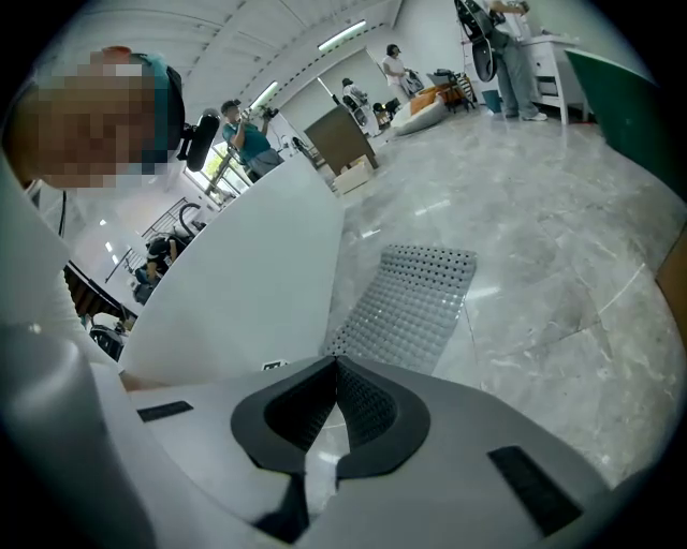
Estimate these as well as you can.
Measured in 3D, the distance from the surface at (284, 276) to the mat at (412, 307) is 45.8 cm.
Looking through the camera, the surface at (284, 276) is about 57.1 cm away.
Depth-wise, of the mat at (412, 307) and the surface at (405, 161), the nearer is the mat at (412, 307).
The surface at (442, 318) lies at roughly 42.3 cm from the camera.
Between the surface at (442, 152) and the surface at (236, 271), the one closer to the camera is the surface at (236, 271).
